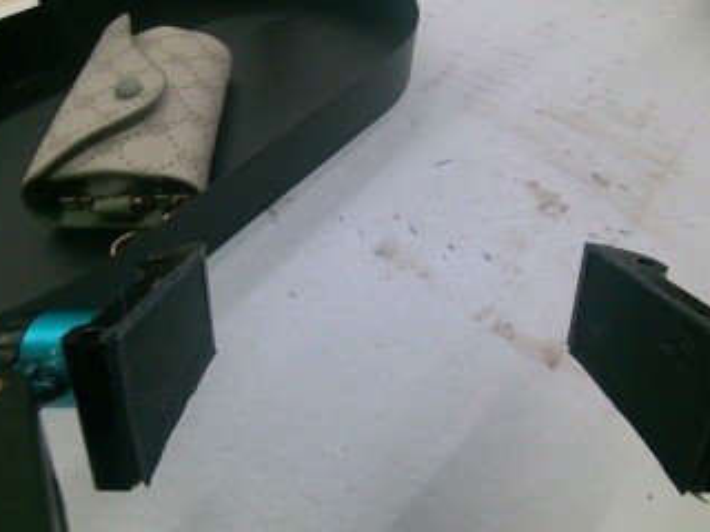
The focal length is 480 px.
Can you see the pouch? Format: JSON
Answer:
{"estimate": true}
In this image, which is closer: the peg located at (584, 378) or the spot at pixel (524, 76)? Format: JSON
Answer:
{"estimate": null}
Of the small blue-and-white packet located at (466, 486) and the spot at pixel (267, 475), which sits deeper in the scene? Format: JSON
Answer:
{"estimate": null}
